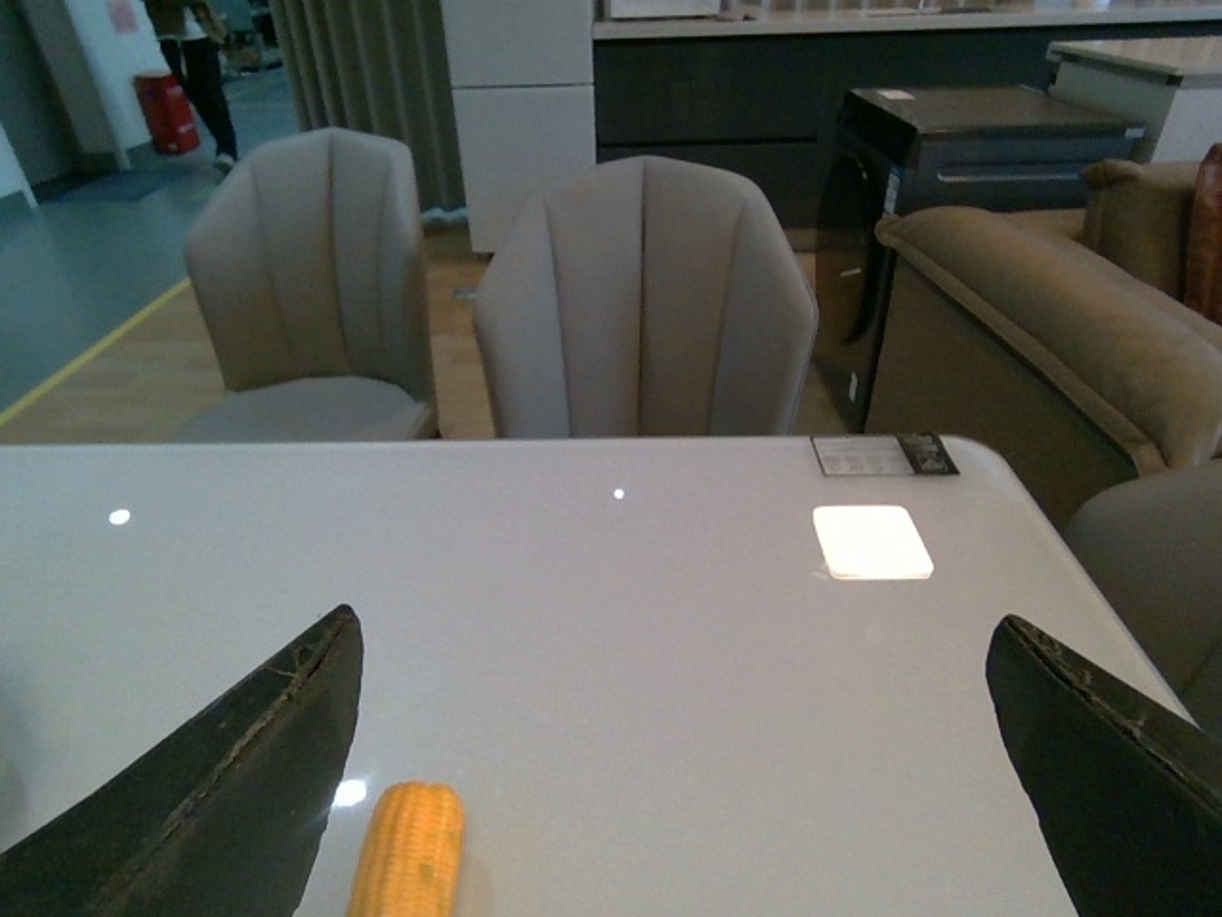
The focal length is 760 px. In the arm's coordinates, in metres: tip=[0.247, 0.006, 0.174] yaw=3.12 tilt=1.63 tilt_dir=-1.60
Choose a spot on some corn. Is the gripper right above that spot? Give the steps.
Corn: at (405, 849)
Spot straight below the gripper: below the image
Gap right in the image ≈ -0.121 m
Gap up in the image ≈ 0.174 m
Image right, in the arm's axes = (cos(yaw), sin(yaw)) = (cos(3.12), sin(3.12)) = (-1.000, 0.022)
Image up, in the arm's axes = (-sin(yaw), cos(yaw)) = (-0.022, -1.000)
Move = gap right × image right + gap up × image up = -0.121 × (-1.000, 0.022) + 0.174 × (-0.022, -1.000) = (0.117, -0.177) m
Goal = tip + move = (0.247, 0.006) + (0.117, -0.177) = (0.364, -0.171) m
Length of the move = √(0.117² + (-0.177)²) = 0.212 m
Lined up (within 0.02 m)? 0.212 ≥ 0.02, so no
